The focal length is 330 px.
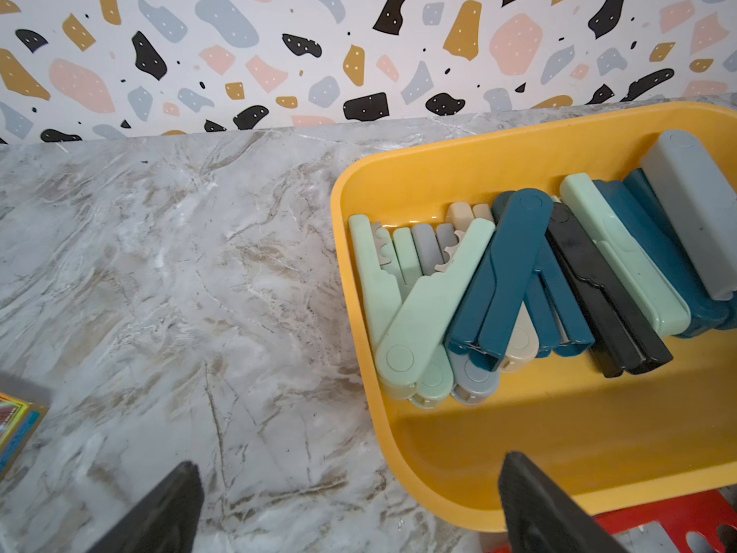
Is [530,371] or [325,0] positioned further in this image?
[325,0]

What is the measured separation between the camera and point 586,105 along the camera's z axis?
0.434 meters

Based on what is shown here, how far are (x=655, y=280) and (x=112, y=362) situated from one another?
42.4 centimetres

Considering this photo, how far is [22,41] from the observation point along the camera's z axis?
0.326 m

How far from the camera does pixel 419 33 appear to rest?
376 mm

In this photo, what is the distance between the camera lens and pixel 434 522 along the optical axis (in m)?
0.209

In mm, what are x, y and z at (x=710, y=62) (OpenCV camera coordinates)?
(404, -238, 437)

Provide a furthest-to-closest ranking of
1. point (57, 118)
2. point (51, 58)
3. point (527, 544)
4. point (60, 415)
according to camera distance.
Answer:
point (57, 118), point (51, 58), point (60, 415), point (527, 544)

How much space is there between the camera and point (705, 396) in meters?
0.250

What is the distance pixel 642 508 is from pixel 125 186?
1.690 ft

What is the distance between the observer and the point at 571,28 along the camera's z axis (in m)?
0.391

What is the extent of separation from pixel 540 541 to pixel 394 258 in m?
0.212

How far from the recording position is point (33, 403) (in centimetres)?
22.5

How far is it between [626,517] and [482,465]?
0.079 m

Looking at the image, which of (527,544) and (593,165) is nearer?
(527,544)

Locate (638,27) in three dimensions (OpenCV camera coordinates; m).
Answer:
(0.294, -0.256, 0.398)

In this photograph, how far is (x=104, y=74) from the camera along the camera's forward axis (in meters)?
0.360

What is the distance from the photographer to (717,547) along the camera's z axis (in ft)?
0.615

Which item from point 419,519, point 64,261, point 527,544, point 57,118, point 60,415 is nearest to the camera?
point 527,544

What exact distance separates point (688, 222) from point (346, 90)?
34.8 cm

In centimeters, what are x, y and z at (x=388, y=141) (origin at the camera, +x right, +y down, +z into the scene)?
(2.2, -14.8, 40.0)

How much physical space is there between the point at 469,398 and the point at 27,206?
489mm

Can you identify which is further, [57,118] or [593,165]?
[57,118]
